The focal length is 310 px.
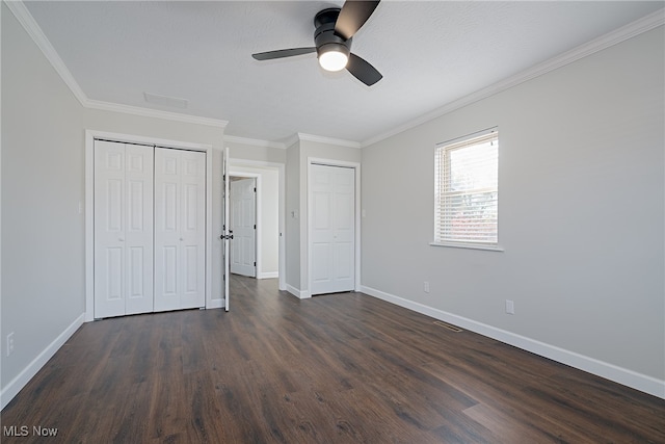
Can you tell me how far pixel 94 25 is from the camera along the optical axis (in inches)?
85.0

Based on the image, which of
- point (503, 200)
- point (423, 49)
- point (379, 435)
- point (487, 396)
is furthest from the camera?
point (503, 200)

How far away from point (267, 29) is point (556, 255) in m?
2.88

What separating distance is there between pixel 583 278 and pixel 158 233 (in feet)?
14.5

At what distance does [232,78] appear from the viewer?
115 inches

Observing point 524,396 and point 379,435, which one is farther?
point 524,396

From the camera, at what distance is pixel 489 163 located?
126 inches

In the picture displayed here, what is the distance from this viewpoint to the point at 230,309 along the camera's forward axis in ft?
13.4

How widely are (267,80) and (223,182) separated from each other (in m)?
1.77

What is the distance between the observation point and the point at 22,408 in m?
1.85

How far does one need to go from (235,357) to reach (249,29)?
2.55m

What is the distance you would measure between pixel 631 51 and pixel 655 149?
722mm

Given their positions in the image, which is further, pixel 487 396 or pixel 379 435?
pixel 487 396

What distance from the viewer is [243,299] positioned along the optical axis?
4.64 metres

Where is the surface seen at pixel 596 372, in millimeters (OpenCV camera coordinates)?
(1976, 1126, 2318)

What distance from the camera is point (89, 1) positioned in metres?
1.93

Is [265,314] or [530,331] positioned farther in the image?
[265,314]

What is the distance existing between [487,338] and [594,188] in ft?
5.36

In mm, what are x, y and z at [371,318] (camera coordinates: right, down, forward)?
(464, 1151, 3695)

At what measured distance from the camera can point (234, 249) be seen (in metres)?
7.08

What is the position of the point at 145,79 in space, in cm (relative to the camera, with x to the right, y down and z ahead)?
(-177, -135, 294)

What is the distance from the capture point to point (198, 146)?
4.05 metres

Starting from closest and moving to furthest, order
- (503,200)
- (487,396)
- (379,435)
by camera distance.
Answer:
(379,435), (487,396), (503,200)
